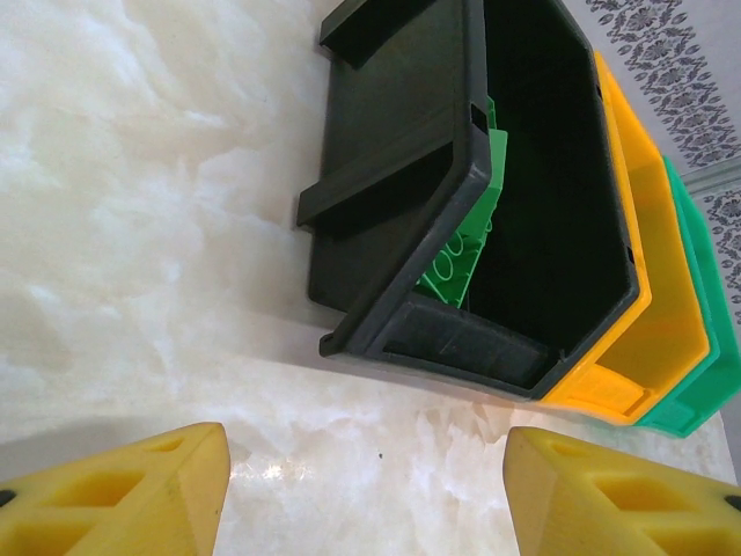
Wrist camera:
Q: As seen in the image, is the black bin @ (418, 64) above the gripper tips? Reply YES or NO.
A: YES
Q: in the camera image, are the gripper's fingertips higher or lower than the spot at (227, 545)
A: higher
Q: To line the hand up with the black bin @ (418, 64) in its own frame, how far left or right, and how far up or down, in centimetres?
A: 1.7 centimetres to the right, then 7.1 centimetres up
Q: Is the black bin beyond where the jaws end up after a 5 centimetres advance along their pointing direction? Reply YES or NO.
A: YES
